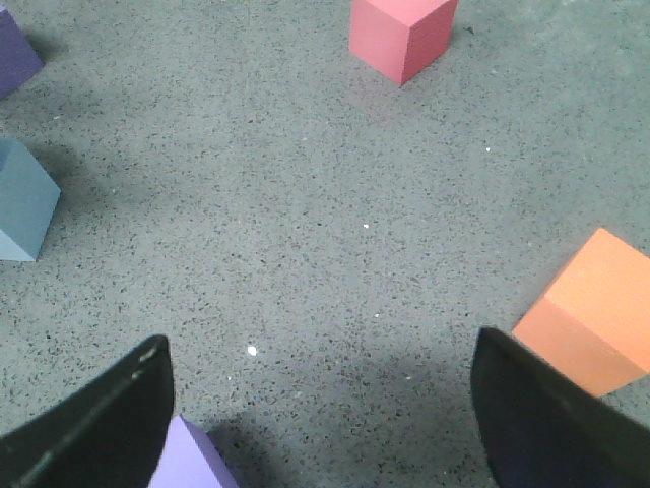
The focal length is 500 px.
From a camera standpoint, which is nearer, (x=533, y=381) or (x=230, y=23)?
(x=533, y=381)

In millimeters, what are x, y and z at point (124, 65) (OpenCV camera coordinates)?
(-176, -148, 449)

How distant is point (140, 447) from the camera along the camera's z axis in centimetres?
9.7

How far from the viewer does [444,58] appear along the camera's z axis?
0.448 meters

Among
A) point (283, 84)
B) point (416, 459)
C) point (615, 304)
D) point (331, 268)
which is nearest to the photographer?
point (615, 304)

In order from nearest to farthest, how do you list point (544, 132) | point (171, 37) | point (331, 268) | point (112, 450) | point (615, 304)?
point (112, 450) → point (615, 304) → point (331, 268) → point (544, 132) → point (171, 37)

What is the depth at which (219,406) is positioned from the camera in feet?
0.997

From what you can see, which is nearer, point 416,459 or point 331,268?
point 416,459

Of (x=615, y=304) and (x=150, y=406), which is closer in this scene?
(x=150, y=406)

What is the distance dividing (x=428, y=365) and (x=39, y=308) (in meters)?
0.258

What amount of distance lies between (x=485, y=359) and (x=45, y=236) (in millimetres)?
349

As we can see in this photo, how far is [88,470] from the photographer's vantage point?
3.01 inches

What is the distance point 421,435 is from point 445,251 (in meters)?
0.124

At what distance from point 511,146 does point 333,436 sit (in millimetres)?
257

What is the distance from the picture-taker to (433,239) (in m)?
0.358

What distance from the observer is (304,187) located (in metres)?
0.382

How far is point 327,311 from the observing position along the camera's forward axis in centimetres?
33.2

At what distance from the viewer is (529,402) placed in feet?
0.293

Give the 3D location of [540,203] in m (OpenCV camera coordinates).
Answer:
(0.162, -0.021, 0.372)

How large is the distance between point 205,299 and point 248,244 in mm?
49

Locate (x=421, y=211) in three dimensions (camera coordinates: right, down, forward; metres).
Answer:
(0.074, -0.015, 0.370)

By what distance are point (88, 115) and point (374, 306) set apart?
28.6 cm

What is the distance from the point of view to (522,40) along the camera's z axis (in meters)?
0.459
